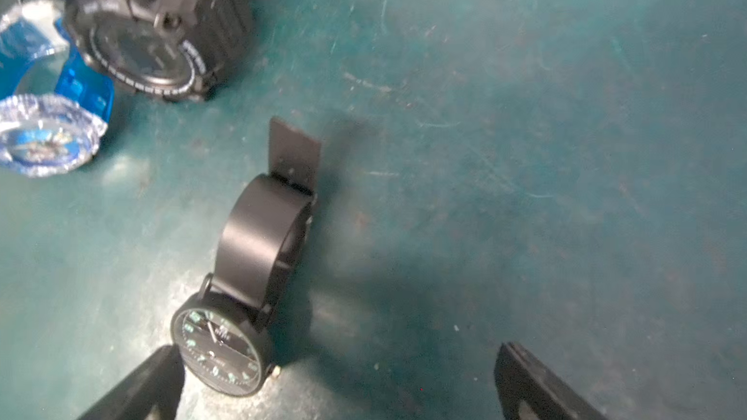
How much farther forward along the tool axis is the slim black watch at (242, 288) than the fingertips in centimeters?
About 2.1 cm
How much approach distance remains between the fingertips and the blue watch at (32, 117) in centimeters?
About 6.2 cm
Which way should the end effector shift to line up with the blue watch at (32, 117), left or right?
Left
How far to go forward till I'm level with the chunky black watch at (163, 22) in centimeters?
About 6.5 cm
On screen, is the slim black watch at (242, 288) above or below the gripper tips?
Above
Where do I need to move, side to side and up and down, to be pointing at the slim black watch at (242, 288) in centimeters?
3.3 cm to the left and 0.7 cm up
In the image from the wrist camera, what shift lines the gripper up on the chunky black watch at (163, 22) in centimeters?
6.4 cm to the left and 8.3 cm up
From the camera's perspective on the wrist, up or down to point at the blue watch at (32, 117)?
Up
